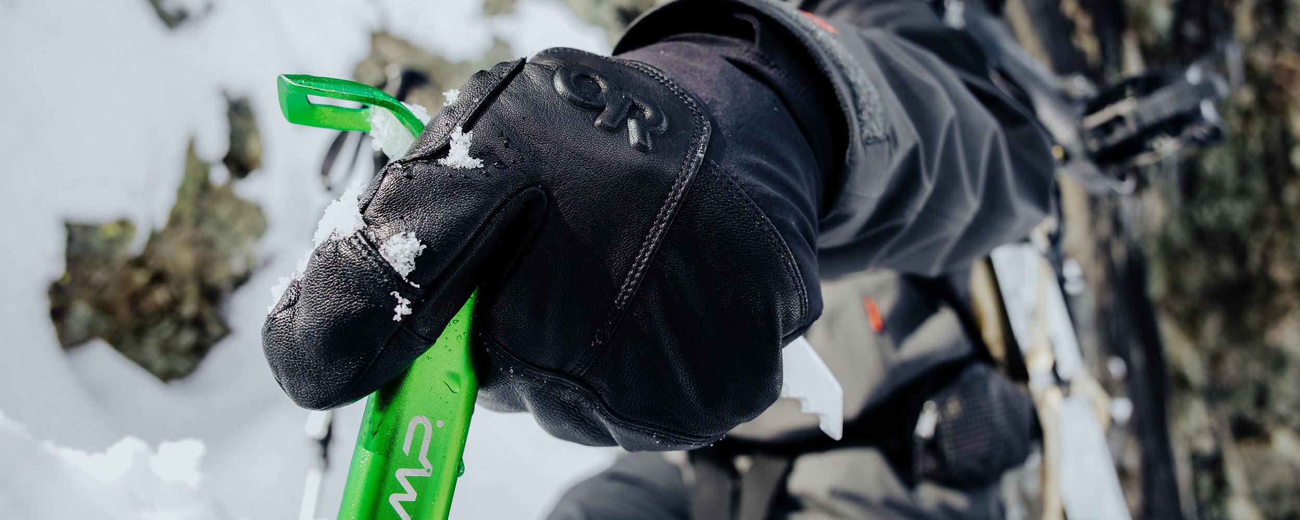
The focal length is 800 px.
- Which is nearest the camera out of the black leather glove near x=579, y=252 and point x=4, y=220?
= black leather glove near x=579, y=252
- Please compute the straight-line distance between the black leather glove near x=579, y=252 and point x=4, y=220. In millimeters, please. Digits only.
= 255
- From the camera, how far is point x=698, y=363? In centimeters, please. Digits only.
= 26.5
